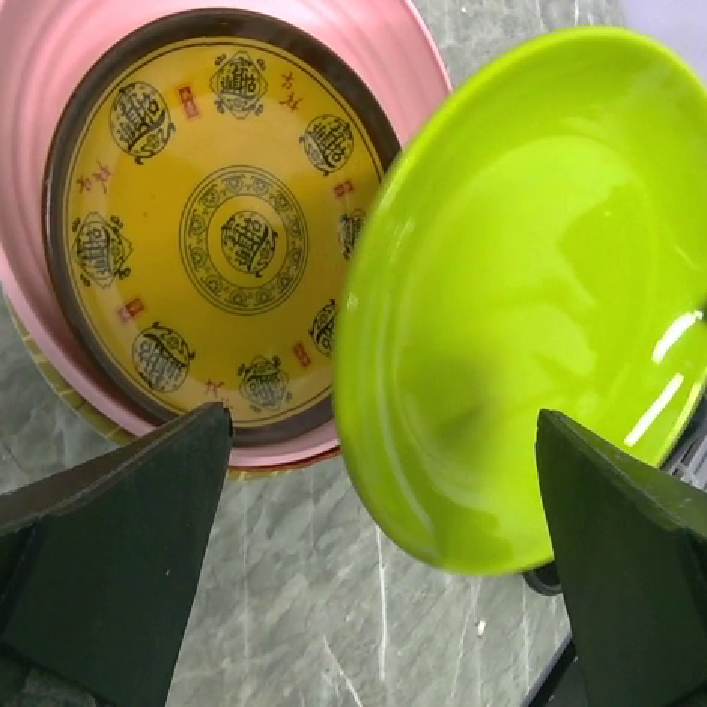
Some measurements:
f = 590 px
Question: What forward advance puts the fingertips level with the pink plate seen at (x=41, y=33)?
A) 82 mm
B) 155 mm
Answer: A

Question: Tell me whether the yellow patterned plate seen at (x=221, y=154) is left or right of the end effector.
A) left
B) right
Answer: A

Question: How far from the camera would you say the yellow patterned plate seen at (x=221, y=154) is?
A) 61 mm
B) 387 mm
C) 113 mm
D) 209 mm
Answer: D

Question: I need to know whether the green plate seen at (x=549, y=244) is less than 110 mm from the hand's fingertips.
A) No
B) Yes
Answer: B

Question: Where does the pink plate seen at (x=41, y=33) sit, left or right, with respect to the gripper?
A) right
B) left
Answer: B

